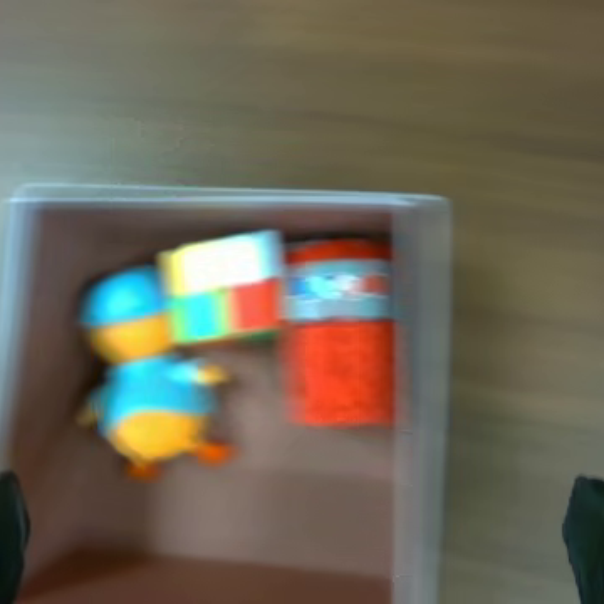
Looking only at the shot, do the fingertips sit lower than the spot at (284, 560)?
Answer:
no
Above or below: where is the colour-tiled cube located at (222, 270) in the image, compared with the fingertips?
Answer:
above
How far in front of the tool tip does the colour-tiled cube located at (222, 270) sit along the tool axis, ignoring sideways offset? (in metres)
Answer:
0.188 m
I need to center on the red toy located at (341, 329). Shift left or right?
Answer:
right
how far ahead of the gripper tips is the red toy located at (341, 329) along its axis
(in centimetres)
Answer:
15.3 cm
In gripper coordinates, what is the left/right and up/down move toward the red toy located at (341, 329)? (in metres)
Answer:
0.018 m right; 0.046 m down
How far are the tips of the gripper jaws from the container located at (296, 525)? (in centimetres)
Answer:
23.5 cm
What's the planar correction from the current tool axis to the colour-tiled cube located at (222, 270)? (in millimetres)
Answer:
41 mm left; 31 mm down
